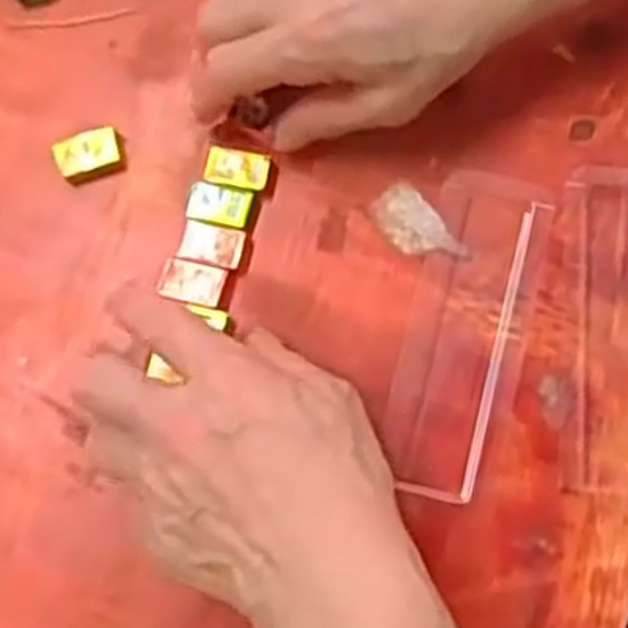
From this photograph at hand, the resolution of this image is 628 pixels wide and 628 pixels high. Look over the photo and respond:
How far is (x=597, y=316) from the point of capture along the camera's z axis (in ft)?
1.335

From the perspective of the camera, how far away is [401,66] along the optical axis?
0.372m

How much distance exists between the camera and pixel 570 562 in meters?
0.391

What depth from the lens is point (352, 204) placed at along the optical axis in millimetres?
428

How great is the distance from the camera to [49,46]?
0.456 m

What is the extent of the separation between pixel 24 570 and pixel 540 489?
0.199 meters

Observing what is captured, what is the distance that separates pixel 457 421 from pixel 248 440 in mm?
99

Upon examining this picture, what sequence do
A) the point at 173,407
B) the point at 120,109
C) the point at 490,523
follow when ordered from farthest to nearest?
the point at 120,109 → the point at 490,523 → the point at 173,407

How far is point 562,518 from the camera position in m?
0.393

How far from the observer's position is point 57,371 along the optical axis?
42.7 cm

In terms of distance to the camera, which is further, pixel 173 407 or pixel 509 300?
pixel 509 300

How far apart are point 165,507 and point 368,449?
0.226 feet

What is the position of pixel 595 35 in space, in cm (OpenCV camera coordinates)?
(12.6, -12.4, 42.4)

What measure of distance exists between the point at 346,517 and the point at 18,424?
0.523 ft

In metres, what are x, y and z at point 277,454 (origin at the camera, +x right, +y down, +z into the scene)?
(-0.011, 0.044, 0.338)

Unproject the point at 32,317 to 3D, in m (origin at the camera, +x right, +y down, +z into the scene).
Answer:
(-0.113, 0.000, 0.433)

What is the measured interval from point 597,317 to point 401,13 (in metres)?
0.149

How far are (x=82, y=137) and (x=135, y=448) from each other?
0.147 meters

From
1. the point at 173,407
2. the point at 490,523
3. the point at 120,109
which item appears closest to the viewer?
the point at 173,407

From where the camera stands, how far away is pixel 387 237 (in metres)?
0.422

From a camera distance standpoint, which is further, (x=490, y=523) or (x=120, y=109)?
(x=120, y=109)

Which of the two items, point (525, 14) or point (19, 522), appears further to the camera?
point (19, 522)

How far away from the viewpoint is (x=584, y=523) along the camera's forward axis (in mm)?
391
